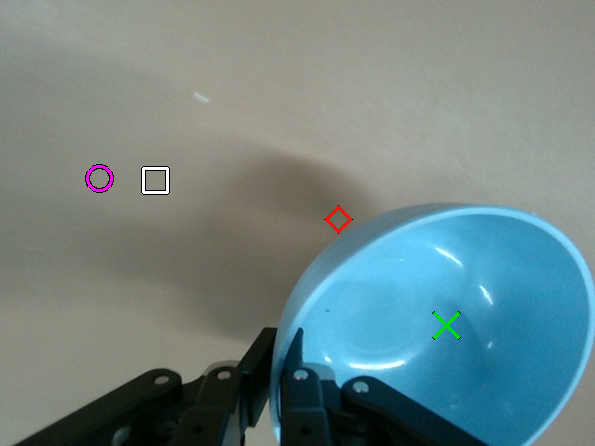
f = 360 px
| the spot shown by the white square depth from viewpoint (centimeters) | 21 |
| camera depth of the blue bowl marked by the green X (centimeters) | 18 |
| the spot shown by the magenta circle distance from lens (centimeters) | 21 |
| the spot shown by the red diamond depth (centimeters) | 24 |
